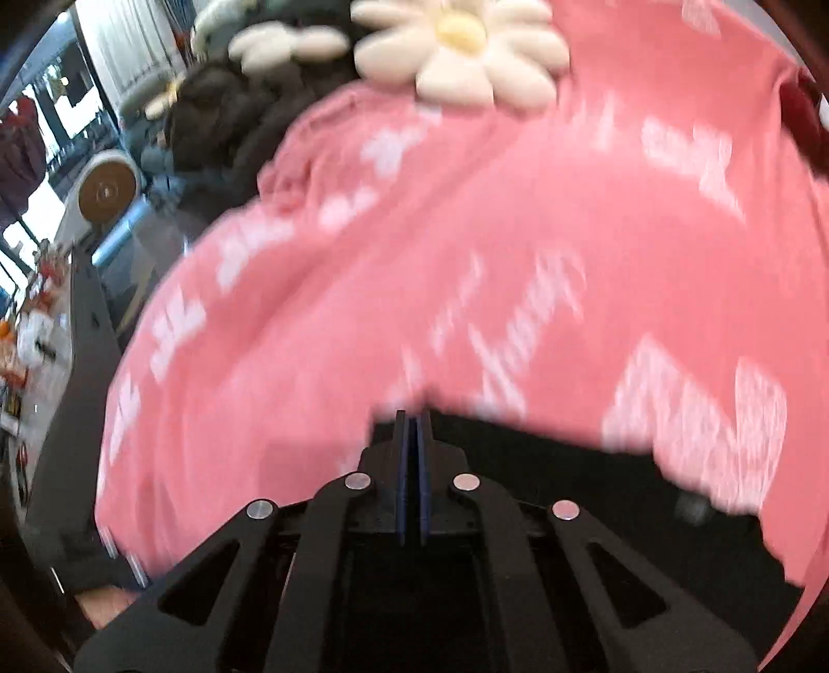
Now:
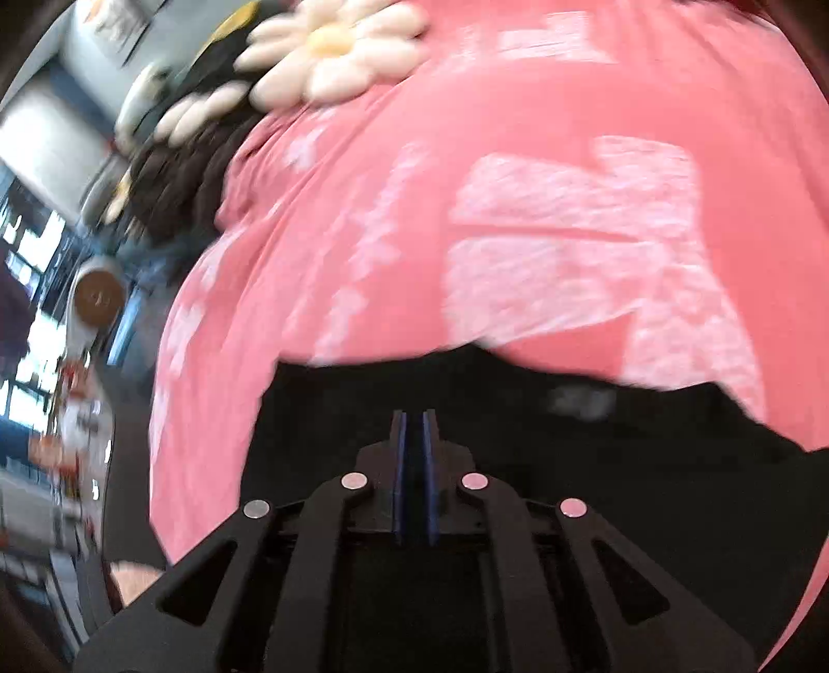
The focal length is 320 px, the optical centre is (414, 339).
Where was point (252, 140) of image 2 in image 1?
[333, 102]
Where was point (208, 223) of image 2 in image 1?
[249, 173]
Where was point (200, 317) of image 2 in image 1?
[201, 320]
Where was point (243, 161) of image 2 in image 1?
[314, 122]
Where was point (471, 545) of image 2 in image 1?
on the gripper
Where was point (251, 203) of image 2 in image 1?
[306, 179]
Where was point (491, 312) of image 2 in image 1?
hidden
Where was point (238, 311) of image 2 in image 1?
[257, 357]
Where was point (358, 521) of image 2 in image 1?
on the gripper
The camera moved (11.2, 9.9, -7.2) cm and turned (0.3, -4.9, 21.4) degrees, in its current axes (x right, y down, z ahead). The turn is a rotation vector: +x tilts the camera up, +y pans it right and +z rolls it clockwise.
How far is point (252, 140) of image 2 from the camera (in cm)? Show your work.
Same point in image 1: (333, 102)
Lens distortion: too large to triangulate
Depth ≈ 55.3 cm
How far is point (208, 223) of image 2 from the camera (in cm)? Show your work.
Same point in image 1: (249, 173)
Lens distortion: too large to triangulate
Depth ≈ 61.1 cm
